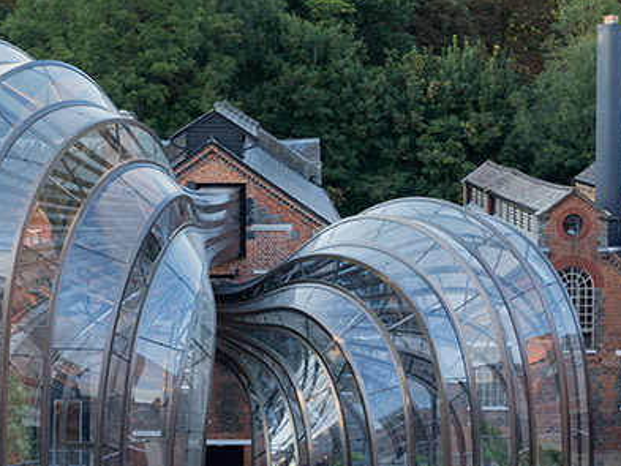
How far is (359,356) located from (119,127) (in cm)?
547

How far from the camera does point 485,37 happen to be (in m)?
79.0

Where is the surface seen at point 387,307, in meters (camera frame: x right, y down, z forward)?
(1.31, 1.26, 27.42)

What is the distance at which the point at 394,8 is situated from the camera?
222 ft

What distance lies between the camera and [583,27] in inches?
2560

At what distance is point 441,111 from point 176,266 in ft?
121

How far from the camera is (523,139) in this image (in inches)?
2364

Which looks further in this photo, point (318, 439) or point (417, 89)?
point (417, 89)

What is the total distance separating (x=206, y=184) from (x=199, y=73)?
65.4 feet

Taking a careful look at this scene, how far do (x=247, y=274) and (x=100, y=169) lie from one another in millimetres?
13405

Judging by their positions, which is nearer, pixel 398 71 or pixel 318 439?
pixel 318 439

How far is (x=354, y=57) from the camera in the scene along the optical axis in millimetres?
62602

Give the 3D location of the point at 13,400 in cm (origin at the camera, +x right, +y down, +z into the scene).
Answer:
(-404, 228, 2197)

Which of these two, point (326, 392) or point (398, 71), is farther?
point (398, 71)

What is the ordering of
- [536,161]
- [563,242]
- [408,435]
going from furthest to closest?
[536,161], [563,242], [408,435]

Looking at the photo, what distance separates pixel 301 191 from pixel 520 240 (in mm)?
14573

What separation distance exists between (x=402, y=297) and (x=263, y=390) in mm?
3488

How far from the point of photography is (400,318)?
2719 centimetres

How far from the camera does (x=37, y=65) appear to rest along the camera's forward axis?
82.7 feet

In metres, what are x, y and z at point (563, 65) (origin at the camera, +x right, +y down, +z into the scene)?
(9.50, -6.29, 61.32)

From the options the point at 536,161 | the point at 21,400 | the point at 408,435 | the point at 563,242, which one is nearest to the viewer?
the point at 21,400

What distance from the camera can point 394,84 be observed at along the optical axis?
61.4 metres

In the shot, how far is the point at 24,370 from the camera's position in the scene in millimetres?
22104
